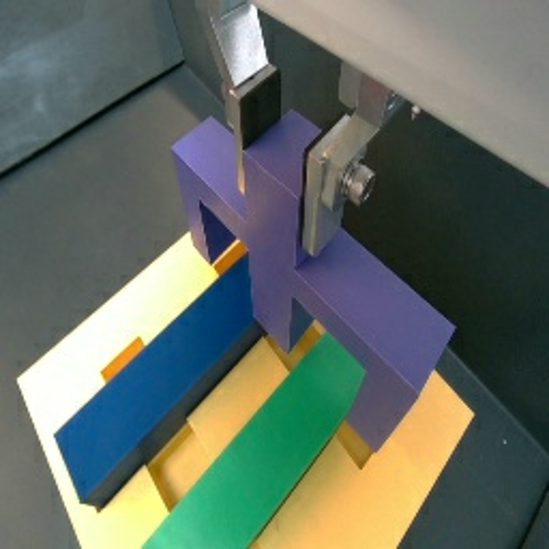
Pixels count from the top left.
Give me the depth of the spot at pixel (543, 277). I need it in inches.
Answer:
9.3in
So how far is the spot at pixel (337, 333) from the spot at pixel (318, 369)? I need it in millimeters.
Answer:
69mm
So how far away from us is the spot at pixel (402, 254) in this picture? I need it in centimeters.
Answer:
31.5cm
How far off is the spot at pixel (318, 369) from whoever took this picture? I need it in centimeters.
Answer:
21.3cm
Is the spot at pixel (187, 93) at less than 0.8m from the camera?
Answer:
yes
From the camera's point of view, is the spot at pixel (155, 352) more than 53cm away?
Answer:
no
